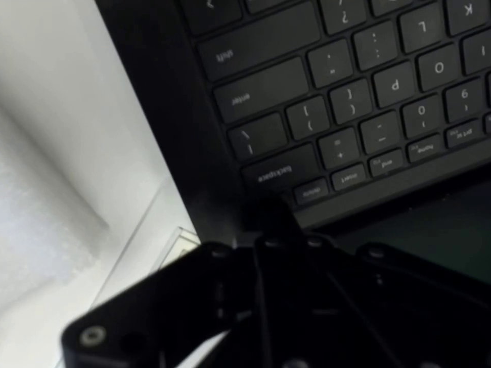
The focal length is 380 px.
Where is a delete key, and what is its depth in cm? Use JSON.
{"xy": [310, 190], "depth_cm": 16.9}
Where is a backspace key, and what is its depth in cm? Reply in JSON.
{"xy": [279, 169], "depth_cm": 16.4}
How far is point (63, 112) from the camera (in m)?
0.16
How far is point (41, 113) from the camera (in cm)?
15.8
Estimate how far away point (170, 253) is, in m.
0.19
